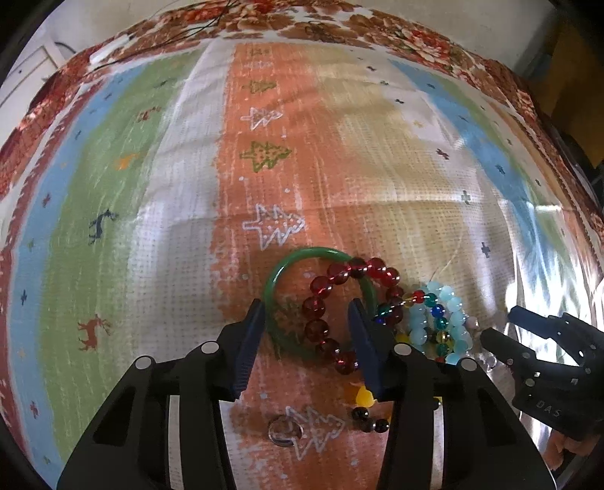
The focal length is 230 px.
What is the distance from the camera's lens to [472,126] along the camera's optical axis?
28.6 cm

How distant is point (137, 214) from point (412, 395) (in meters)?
0.198

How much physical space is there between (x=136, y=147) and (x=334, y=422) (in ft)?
0.947

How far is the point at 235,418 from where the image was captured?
0.332 feet

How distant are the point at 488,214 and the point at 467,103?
14.55 inches

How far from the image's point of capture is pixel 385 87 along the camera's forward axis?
275 mm

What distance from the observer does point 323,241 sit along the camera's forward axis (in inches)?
6.24

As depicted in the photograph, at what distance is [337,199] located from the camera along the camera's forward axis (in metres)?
0.173

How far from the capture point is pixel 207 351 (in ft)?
0.232

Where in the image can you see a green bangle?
[286,270]

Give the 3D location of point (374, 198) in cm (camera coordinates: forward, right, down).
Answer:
(17.8, 5.5, -4.0)

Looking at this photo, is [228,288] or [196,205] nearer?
[228,288]

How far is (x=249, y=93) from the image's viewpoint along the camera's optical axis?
0.735 ft

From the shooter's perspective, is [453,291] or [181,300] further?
[453,291]

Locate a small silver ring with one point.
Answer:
[283,431]

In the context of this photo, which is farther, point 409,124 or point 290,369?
point 409,124

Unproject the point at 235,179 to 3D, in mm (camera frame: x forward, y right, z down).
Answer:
(170, -55, -54)

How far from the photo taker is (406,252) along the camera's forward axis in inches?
6.38

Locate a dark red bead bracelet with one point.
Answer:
(321, 301)

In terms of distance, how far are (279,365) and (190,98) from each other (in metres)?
0.294
